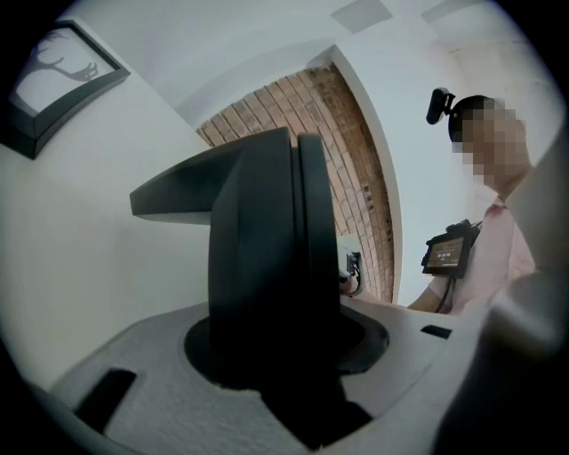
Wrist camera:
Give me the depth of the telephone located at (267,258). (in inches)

3.1

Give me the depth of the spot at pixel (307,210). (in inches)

3.3

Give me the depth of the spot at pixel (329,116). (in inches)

21.2

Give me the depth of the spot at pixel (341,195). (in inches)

28.0

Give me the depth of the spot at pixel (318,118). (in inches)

21.2

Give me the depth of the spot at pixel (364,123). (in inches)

22.0

